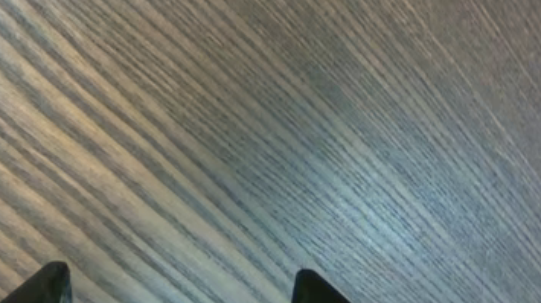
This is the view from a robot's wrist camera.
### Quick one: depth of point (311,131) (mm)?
148

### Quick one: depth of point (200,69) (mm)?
130

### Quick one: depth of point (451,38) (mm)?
149

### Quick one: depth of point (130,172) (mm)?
136

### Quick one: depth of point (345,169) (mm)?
157

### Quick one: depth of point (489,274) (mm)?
194

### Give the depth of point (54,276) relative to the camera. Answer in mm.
82

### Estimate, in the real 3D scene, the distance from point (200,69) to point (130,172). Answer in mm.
36

